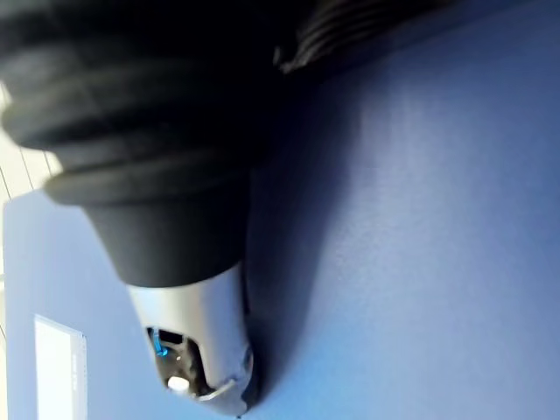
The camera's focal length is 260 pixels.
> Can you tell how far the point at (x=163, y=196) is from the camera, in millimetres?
It's about 78 mm away.
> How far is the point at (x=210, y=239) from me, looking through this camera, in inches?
Depth: 3.4 in.
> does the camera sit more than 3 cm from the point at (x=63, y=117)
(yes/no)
Yes.
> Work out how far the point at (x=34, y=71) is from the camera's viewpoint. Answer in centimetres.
Approximately 5.9 cm.
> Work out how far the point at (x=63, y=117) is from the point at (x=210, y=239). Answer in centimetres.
About 5.5 cm, straight-line.
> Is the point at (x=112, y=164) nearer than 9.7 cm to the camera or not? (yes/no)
Yes.
